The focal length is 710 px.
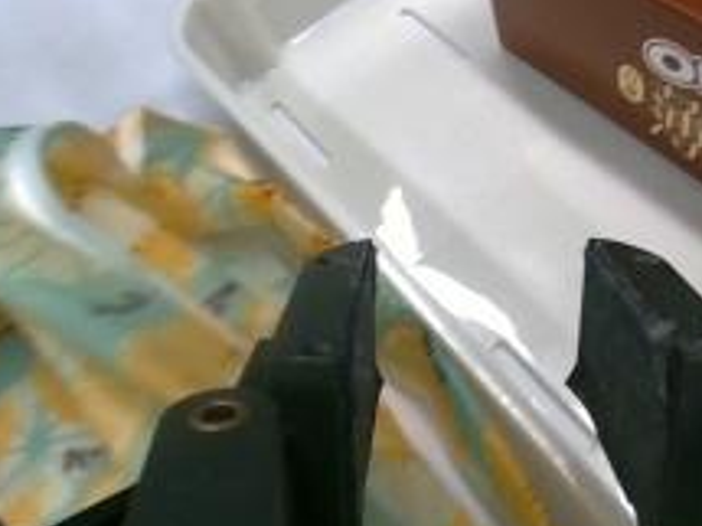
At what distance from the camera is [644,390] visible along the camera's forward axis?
3.07 inches

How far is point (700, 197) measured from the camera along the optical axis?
17.8 centimetres

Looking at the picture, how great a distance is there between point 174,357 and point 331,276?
0.039 metres

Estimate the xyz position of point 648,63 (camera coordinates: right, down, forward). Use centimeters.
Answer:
(7.0, -4.7, 16.1)

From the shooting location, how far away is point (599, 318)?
93 millimetres

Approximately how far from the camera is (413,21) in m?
0.241

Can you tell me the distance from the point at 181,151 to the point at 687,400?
15.4 cm

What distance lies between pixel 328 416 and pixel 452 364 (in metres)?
0.071

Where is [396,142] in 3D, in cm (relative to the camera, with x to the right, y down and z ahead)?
(1.5, -3.7, 21.8)

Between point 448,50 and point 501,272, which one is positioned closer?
point 501,272

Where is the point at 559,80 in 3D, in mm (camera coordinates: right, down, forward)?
(62, -54, 204)

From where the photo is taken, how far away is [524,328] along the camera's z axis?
0.578 feet

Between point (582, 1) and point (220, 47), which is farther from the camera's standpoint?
point (220, 47)

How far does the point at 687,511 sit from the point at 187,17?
19.7 centimetres

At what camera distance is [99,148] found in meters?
0.165

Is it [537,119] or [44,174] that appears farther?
[537,119]

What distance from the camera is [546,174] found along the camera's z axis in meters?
0.196

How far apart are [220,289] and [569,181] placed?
103 mm

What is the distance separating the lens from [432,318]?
145 mm

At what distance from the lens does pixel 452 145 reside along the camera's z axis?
0.211 m

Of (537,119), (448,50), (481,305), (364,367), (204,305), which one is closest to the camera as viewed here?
(364,367)

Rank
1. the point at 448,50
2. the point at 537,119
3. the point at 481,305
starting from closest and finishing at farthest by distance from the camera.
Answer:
the point at 481,305 → the point at 537,119 → the point at 448,50
